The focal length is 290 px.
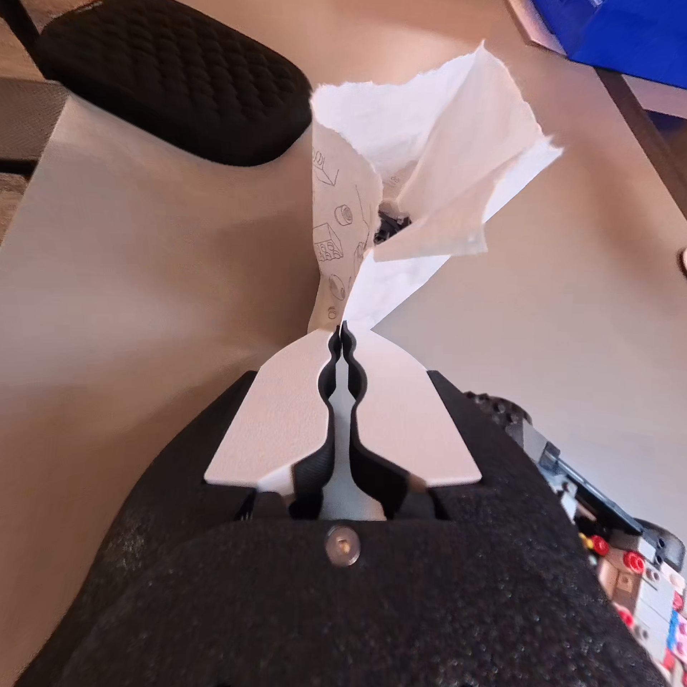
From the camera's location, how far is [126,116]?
0.20 meters

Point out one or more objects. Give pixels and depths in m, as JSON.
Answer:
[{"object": "black padded cushion", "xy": [167, 74], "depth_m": 0.203}, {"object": "torn white paper bag", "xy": [405, 174], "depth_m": 0.157}, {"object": "table", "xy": [149, 278], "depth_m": 0.165}]

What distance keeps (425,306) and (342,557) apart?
16.5 centimetres

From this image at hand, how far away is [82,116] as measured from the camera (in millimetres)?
198

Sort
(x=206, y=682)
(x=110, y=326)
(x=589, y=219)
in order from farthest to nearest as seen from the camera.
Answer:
(x=589, y=219) > (x=110, y=326) > (x=206, y=682)

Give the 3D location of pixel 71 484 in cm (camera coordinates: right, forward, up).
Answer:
(-11.8, 12.5, -6.1)

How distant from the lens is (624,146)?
1.084 ft

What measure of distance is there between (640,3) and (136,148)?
56.5cm

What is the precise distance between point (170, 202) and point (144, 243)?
0.04m

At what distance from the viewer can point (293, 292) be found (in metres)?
0.18

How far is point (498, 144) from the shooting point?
109 mm

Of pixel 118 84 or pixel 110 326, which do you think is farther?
pixel 118 84

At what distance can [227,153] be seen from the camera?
0.658 ft

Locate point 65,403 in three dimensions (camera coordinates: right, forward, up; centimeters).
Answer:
(-13.1, 13.5, -2.8)

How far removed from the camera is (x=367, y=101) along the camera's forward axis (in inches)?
4.65

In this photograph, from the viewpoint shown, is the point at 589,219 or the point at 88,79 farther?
the point at 589,219

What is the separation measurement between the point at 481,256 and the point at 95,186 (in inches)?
10.52

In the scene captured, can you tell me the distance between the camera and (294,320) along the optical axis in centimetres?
17.4
